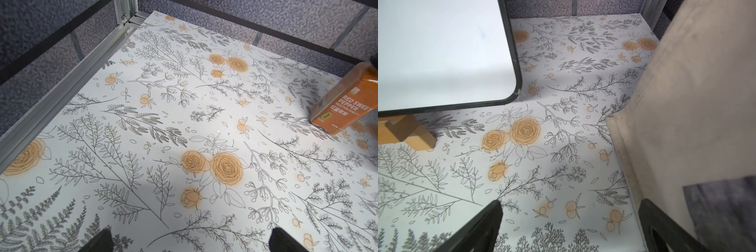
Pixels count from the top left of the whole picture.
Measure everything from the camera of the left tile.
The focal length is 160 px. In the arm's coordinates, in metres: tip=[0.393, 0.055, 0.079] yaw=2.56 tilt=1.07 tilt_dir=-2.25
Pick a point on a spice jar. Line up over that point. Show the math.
Spice jar: at (356, 97)
Where the gripper would land: (177, 243)
Error right in the image ~ 0.211 m
Error up in the image ~ 0.145 m
Image right, in the arm's axes = (cos(yaw), sin(yaw)) = (cos(2.56), sin(2.56)) = (-0.836, 0.549)
Image up, in the arm's axes = (-sin(yaw), cos(yaw)) = (-0.549, -0.836)
Move = error right * image right + error up * image up = 0.211 * (-0.836, 0.549) + 0.145 * (-0.549, -0.836) = (-0.256, -0.005) m
Target = tip + move = (0.393, 0.055) + (-0.256, -0.005) = (0.137, 0.050) m
Distance to move = sqrt((-0.256)**2 + (-0.005)**2) = 0.256 m
Lined up before moving (within 0.02 m)? 0.256 >= 0.02, so no
